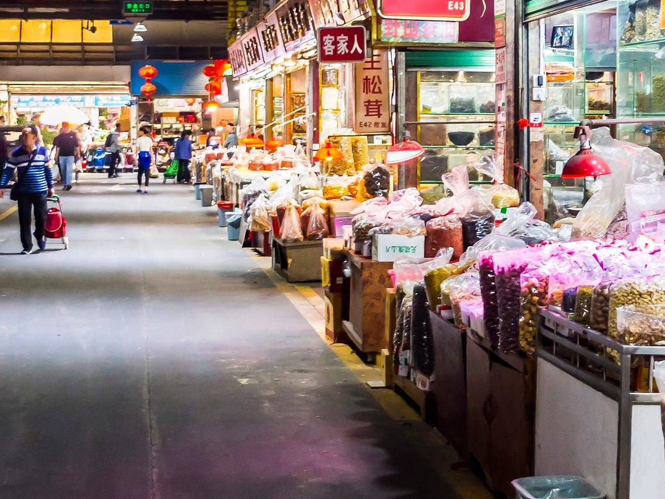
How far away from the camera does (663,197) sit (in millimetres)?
7157

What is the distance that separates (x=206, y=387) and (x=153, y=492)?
7.95ft

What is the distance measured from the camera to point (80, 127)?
164 ft

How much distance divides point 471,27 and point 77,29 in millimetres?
31100

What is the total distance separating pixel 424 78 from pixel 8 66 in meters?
30.4

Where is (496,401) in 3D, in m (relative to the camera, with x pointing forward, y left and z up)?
(5.72, -0.77, -0.70)

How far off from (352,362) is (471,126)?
6605 mm

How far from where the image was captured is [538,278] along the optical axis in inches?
211

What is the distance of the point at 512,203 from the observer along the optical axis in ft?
31.8

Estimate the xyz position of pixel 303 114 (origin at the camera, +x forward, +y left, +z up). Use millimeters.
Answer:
(24714, 572, 2751)

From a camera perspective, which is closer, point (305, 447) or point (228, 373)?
point (305, 447)

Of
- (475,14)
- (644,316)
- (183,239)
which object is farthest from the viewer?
(183,239)

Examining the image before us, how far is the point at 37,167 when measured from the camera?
17777 millimetres

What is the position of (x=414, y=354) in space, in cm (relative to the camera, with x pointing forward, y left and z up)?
(744, -50, -63)

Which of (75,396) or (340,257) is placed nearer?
(75,396)

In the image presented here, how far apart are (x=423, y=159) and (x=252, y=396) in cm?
736

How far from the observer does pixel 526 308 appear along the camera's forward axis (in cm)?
541

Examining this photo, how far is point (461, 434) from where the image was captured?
6.44 meters

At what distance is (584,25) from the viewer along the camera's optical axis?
33.8 feet

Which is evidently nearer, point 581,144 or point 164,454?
point 164,454

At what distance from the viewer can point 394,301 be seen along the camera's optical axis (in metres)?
8.09

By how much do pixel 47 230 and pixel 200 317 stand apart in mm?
6555

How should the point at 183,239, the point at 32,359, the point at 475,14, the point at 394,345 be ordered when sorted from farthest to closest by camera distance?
the point at 183,239, the point at 475,14, the point at 32,359, the point at 394,345
